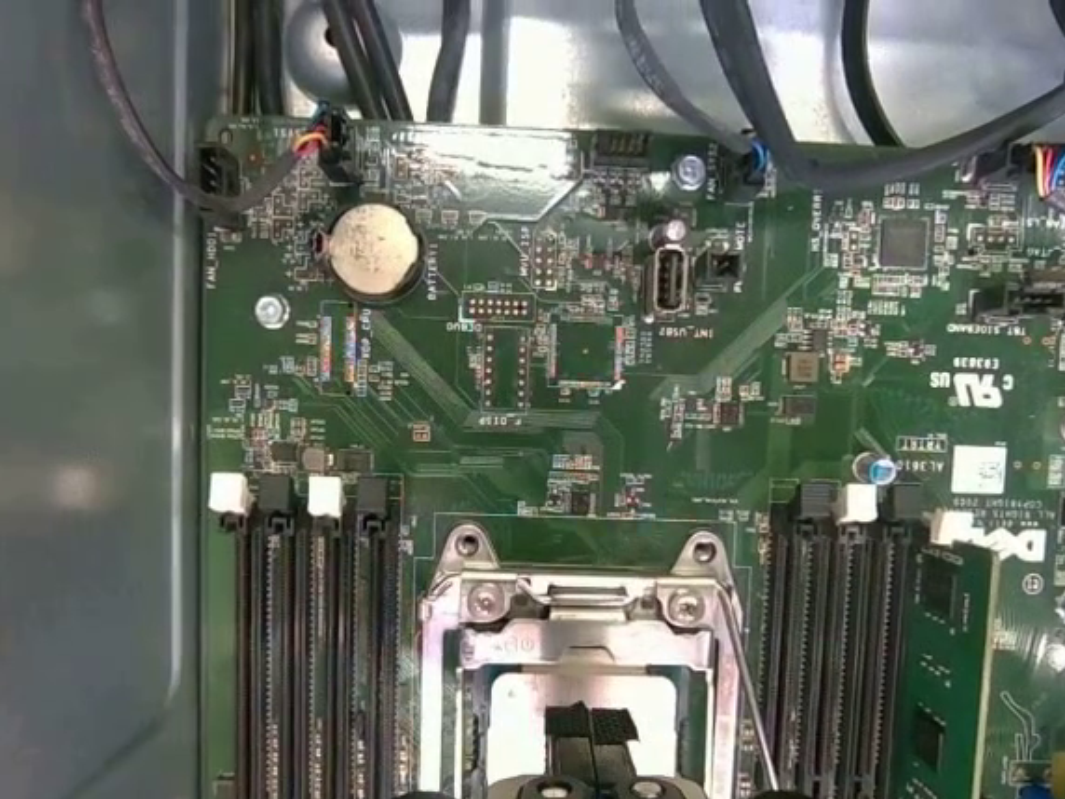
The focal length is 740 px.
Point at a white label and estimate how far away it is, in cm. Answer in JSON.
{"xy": [980, 466], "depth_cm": 18.0}
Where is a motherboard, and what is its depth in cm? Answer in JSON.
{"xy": [557, 395], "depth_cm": 17.6}
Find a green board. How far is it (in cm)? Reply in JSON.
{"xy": [516, 401], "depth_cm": 17.5}
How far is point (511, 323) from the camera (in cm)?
17.4
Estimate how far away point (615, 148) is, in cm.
17.1
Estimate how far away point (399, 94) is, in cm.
18.0
